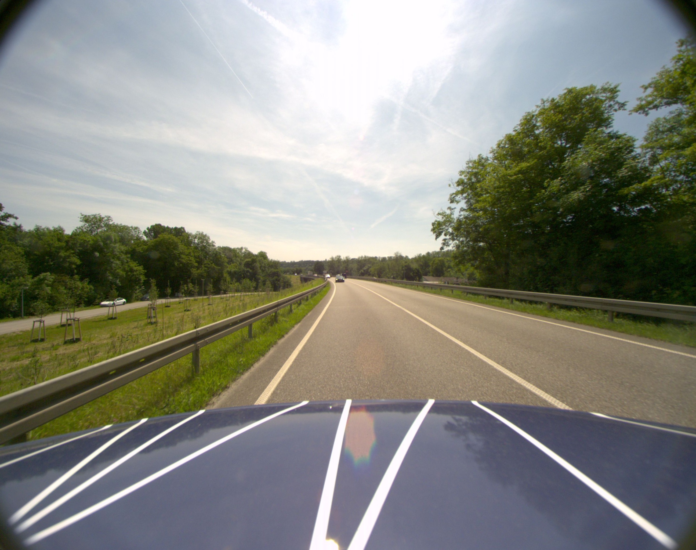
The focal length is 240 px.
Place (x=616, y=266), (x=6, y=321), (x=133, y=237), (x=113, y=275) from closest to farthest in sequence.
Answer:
(x=616, y=266) → (x=6, y=321) → (x=113, y=275) → (x=133, y=237)

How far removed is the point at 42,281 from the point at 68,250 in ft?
32.0

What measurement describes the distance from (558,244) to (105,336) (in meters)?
31.9

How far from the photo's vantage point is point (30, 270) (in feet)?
115

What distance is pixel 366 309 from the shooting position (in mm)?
11695

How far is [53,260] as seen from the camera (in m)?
37.8

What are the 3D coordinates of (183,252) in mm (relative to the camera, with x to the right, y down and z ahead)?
(-46447, -7135, 68557)

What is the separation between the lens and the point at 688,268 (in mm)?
7320

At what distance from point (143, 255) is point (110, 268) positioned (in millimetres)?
18819

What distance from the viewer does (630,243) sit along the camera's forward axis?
31.0 ft

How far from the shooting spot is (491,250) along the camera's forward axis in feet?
66.8

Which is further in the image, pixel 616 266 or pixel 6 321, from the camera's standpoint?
pixel 6 321

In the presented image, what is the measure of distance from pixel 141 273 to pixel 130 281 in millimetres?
2858

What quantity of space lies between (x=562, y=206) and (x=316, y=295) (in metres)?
13.9

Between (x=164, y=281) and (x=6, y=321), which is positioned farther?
(x=164, y=281)

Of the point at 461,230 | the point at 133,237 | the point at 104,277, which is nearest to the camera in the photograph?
the point at 461,230

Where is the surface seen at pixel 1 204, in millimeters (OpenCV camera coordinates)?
(-76685, -16052, 53923)

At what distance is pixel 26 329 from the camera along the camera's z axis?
2588cm

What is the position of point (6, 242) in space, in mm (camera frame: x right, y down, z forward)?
(-65287, -6689, 46596)

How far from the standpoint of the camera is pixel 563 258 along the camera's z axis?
11505 mm

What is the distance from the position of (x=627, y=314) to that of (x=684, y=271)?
376 centimetres

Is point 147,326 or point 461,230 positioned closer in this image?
point 461,230

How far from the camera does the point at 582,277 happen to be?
449 inches
